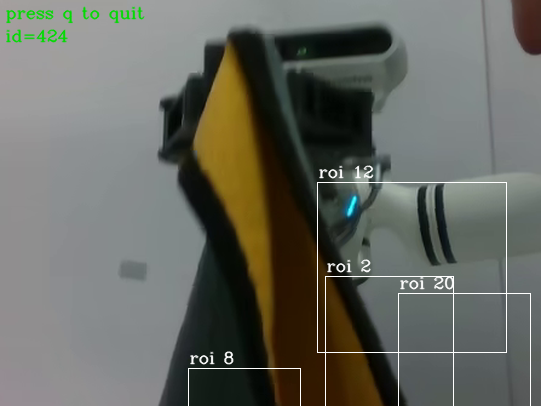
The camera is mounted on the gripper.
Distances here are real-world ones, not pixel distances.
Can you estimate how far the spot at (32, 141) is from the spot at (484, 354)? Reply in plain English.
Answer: That's roughly 40.0in.
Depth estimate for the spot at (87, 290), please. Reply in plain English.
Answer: Close to 32.2in.
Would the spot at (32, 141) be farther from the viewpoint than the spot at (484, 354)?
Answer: No
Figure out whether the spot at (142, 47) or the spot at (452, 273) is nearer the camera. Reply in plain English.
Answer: Going with the spot at (142, 47).
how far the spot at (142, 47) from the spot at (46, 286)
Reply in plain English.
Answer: About 11.2in apart.
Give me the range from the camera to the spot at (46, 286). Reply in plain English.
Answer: Maybe 32.0in.
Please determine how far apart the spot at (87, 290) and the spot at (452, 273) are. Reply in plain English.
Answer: I get 33.5in.
